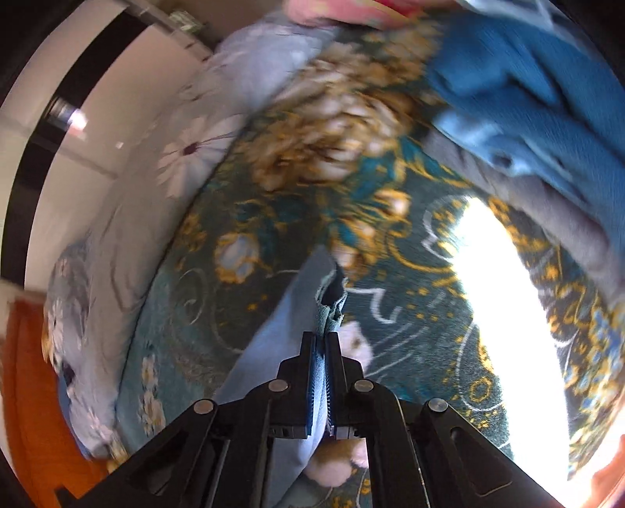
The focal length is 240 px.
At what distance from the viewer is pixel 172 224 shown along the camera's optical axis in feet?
1.287

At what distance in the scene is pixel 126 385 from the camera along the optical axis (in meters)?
0.398

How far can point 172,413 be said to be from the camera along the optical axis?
0.276 meters

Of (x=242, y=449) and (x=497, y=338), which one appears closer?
(x=242, y=449)

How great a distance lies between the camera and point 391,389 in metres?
0.173

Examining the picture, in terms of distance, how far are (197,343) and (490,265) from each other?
1.066 feet

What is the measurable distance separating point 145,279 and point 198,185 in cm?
22.4

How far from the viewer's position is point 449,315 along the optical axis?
6.55 inches

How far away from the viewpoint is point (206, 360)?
254 mm

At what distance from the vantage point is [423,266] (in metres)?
0.185

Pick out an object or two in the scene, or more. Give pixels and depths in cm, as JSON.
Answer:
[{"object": "light-blue sweatpants", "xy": [273, 344], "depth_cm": 17.0}]

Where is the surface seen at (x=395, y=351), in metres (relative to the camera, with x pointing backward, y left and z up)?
(-0.181, -0.064, -0.063)

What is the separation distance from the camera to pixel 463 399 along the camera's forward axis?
14.3 cm

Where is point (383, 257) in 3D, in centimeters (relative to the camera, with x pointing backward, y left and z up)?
(-20.3, -5.8, 1.4)

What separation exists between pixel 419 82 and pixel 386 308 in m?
0.280

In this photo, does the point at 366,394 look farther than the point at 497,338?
No

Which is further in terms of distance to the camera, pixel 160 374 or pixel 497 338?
pixel 160 374

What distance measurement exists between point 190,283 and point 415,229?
29.0 cm
